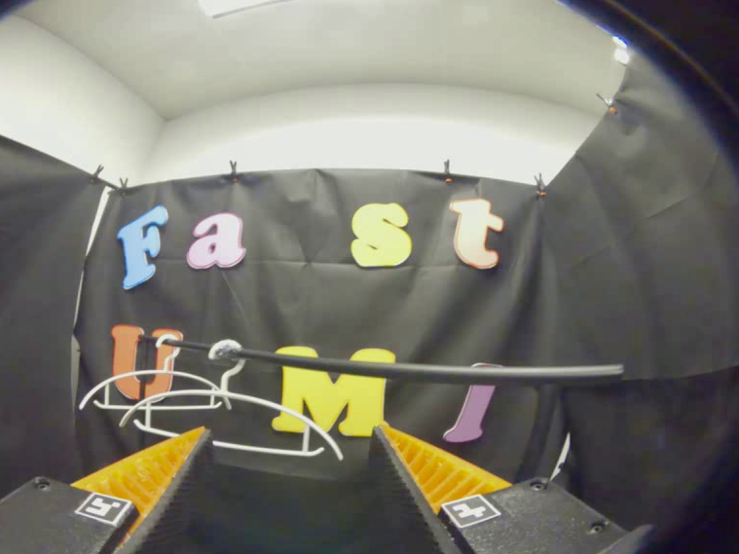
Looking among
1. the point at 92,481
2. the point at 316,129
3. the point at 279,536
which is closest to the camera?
the point at 92,481

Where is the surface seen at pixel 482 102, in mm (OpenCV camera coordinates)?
(981, -1541, 1976)

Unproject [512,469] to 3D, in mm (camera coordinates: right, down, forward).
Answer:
(543, 693, 791)

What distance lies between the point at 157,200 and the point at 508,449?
1.712 m

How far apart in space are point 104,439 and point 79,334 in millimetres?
474

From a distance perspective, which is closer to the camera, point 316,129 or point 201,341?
point 201,341

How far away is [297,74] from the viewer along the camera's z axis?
1.968 metres

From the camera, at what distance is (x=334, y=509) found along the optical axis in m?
0.715

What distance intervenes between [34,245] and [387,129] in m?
2.013

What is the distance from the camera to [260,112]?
6.672 feet

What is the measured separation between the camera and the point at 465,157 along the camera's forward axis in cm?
174.9

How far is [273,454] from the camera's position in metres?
0.767

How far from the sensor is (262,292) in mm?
924

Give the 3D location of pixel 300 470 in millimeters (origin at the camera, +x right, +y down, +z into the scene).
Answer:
(-174, 655, 755)

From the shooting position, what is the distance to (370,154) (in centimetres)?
178.0

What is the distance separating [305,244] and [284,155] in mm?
1165

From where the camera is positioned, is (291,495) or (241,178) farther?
(241,178)

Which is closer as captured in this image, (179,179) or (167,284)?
(167,284)

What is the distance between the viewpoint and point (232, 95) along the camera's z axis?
6.936 ft

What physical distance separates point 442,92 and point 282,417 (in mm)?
2586

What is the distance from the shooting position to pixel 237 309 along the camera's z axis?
0.890m

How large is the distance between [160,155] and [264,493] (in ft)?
8.794

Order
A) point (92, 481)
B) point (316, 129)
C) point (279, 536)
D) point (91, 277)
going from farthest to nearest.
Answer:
point (316, 129), point (91, 277), point (279, 536), point (92, 481)
